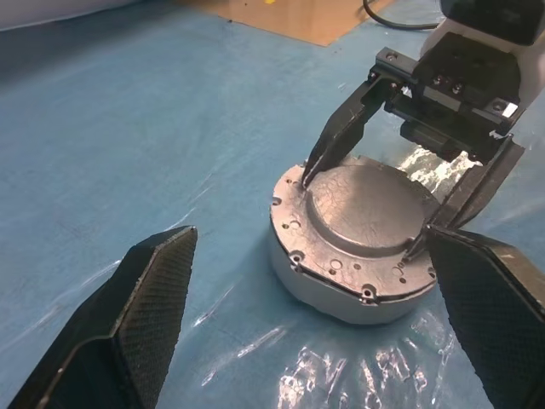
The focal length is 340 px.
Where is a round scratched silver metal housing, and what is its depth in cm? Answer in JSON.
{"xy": [343, 232], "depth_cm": 15.7}
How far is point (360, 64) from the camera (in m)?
0.379
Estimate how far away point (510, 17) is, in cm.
13.2
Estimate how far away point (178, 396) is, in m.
0.147
